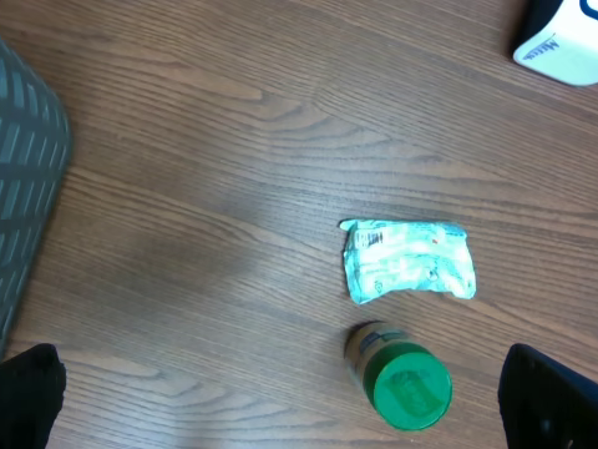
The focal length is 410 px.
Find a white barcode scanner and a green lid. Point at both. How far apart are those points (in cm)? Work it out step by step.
White barcode scanner: pixel (586, 38), depth ≈ 34.0 cm
Green lid: pixel (408, 379), depth ≈ 32.1 cm
Difference in the image plane ≈ 32.3 cm
Depth difference = 34.0 - 32.1 = 1.9 cm
Total distance = √(difference in the image plane² + depth difference²) = √(32.3² + 1.9²) = 32.4 cm
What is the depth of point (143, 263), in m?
0.385
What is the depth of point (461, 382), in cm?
41.4
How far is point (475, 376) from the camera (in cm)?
41.4
